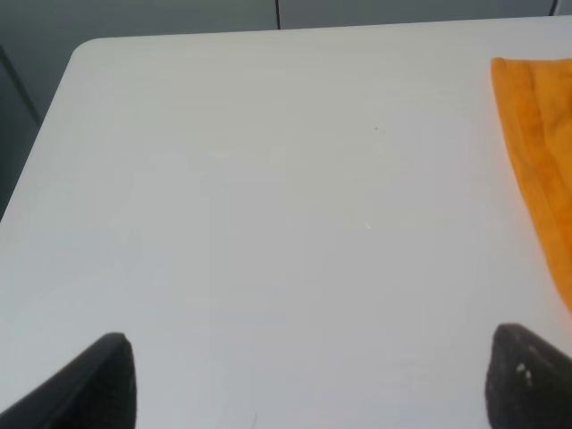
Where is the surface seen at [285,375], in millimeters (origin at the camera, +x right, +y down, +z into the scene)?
(-4, 112, 383)

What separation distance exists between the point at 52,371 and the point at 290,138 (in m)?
0.289

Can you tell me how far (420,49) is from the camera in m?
0.613

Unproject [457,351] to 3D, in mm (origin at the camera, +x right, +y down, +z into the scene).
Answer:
(118, 96, 390)

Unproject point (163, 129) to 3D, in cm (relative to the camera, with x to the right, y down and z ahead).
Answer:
(-12.9, -8.8, 54.4)

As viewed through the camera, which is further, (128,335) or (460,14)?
(460,14)

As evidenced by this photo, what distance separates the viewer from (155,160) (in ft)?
1.699

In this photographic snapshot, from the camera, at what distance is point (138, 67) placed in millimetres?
605

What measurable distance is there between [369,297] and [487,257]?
10.4cm

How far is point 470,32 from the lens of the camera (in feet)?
2.064

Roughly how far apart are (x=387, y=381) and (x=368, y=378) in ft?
0.042

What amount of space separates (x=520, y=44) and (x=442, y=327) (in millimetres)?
375

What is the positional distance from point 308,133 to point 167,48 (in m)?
0.213

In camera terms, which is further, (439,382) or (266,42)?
(266,42)

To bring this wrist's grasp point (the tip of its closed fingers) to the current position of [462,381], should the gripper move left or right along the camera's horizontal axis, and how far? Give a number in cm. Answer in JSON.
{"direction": "right", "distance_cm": 11.4}

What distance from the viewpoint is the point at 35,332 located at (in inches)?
16.15

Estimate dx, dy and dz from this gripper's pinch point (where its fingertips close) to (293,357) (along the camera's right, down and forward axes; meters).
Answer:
(-0.002, 0.071, 0.268)

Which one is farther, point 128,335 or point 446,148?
point 446,148

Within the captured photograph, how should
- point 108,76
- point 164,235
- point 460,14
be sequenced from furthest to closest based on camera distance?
point 460,14 > point 108,76 > point 164,235

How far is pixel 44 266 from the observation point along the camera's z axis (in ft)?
1.465

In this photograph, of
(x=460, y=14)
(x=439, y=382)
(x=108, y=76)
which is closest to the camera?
(x=439, y=382)

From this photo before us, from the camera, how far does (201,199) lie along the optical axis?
48.7 centimetres

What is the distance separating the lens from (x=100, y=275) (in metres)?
0.440

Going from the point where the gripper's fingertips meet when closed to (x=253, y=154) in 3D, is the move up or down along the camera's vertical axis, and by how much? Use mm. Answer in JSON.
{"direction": "up", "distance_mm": 91}

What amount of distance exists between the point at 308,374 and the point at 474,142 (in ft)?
0.923

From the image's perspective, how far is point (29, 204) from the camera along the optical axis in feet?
1.600

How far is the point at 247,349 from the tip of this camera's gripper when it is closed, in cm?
28.3
